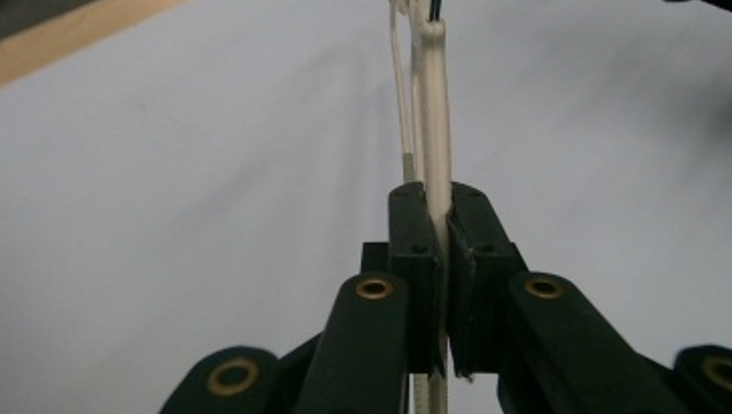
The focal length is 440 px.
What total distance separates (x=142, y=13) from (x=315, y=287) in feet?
1.16

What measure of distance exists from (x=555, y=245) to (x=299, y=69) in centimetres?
23.7

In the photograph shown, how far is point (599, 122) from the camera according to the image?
319 mm

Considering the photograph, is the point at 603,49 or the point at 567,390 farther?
the point at 603,49

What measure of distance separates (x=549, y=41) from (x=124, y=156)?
352 millimetres

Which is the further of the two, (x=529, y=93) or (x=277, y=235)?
(x=529, y=93)

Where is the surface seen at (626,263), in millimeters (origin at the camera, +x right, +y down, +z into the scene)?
(157, 34, 256)

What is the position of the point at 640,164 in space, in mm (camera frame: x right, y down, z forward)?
(194, -30, 297)

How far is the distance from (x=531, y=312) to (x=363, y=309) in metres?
0.03

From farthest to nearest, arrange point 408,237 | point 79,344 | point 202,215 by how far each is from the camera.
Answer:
point 202,215, point 79,344, point 408,237

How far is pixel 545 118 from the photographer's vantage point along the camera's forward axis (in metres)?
0.32

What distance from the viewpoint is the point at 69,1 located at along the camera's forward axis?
1.44 metres

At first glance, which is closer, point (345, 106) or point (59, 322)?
point (59, 322)

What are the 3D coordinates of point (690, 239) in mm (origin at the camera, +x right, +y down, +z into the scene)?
(205, 20, 264)

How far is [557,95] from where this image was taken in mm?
336

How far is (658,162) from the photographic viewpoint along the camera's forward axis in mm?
297

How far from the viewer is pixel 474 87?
0.34 metres

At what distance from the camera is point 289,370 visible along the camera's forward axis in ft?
0.21

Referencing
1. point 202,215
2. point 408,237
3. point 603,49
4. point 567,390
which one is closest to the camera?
point 567,390

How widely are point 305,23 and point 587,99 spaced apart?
0.25 metres

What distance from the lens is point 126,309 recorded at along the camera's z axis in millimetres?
250

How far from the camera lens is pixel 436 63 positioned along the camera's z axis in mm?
92

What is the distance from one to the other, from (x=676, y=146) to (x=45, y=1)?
5.940ft
